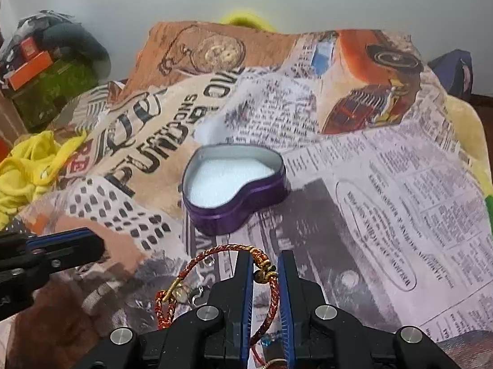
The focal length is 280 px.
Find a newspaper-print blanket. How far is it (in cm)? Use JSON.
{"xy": [387, 217], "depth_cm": 22.4}
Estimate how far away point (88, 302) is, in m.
0.167
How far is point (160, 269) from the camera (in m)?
0.210
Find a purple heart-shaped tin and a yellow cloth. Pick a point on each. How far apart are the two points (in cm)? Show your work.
Purple heart-shaped tin: at (228, 181), depth ≈ 26.0 cm
Yellow cloth: at (26, 175), depth ≈ 48.1 cm
Offset across the image ≈ 52.4 cm
Depth offset = 48.1 − 26.0 = 22.1 cm
Distance = √(offset across the image² + depth offset²) = √(52.4² + 22.1²) = 56.9 cm
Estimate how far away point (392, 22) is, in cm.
111.1
